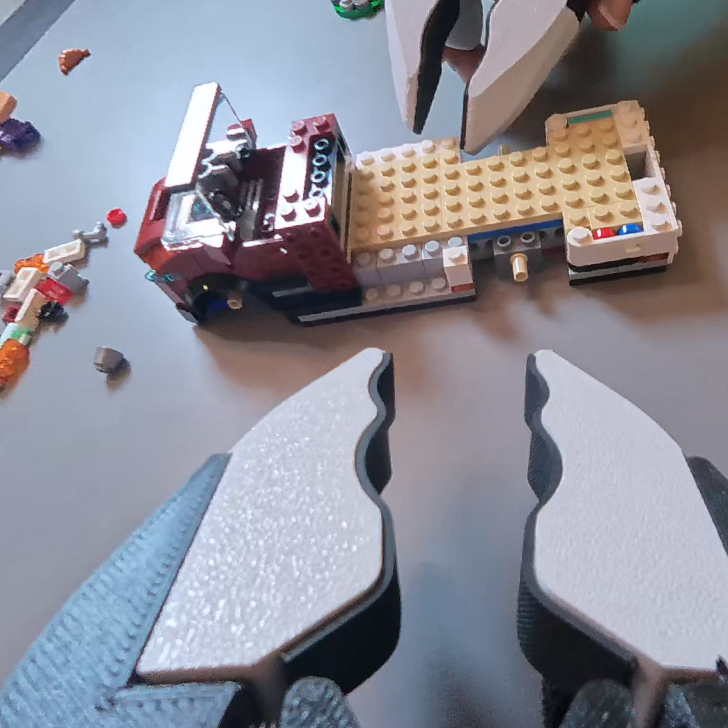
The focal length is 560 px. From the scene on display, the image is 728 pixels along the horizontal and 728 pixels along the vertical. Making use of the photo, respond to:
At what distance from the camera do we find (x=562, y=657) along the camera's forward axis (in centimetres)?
6.6

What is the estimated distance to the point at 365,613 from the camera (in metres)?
0.069

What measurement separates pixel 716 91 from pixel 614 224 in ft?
0.329

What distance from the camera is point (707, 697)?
0.053 meters

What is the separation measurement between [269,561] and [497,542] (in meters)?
0.092

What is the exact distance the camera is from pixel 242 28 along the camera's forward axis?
0.348 metres

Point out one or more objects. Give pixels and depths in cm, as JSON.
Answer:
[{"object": "long tan studded bed", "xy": [488, 189], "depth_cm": 19.6}, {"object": "brick truck", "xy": [409, 212], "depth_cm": 19.9}, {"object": "dark red cab", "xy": [249, 212], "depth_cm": 20.2}]

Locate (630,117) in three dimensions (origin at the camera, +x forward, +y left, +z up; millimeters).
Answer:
(189, -95, 87)

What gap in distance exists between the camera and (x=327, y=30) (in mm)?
321

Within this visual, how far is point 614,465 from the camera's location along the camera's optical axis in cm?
8.5

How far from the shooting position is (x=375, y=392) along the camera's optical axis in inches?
4.43

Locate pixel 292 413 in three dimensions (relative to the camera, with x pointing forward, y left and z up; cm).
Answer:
(10.7, 1.2, -0.9)

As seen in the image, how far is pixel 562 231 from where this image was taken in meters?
0.187
